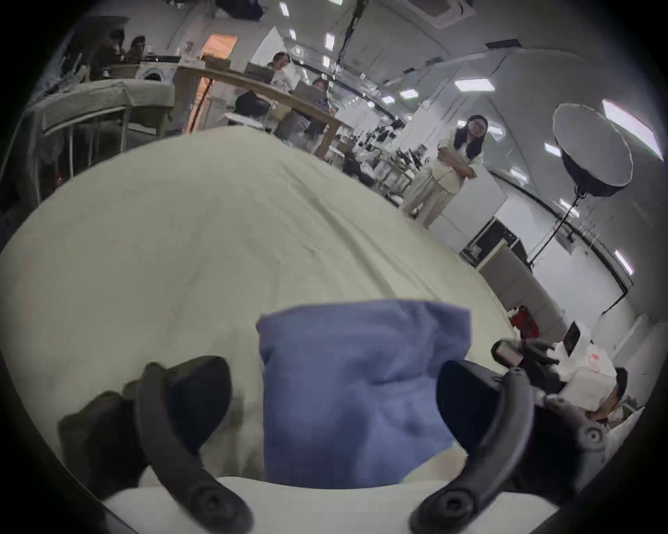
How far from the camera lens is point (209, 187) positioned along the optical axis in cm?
25.8

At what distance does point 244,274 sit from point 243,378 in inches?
4.05

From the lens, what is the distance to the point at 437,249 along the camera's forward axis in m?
0.848

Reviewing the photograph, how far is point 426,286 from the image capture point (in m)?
0.423

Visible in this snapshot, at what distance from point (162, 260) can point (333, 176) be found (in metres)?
0.704

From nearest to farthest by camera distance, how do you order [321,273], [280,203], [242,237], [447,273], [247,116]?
[242,237] → [321,273] → [280,203] → [447,273] → [247,116]

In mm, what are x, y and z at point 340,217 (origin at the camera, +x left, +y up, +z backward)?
(-13, 114, -437)

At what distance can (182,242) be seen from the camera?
6.47 inches

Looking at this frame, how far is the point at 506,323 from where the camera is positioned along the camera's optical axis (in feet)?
2.561

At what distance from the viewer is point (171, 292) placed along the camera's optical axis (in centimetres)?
12.7

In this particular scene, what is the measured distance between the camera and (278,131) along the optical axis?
1808 mm

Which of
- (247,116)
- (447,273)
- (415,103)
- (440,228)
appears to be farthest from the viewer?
(415,103)

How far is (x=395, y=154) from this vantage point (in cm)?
312.8

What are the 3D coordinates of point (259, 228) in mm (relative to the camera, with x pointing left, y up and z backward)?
(102, 53, -253)

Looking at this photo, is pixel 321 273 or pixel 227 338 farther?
pixel 321 273

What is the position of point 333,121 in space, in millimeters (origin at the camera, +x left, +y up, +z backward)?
(11, 1168, -1306)

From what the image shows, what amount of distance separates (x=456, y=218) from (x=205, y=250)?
383.1 cm

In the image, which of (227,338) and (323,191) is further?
(323,191)

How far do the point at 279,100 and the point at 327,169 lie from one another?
1046mm

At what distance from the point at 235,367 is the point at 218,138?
0.622 metres

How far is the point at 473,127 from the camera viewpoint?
3.721ft

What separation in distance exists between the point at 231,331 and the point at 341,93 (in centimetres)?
813.3
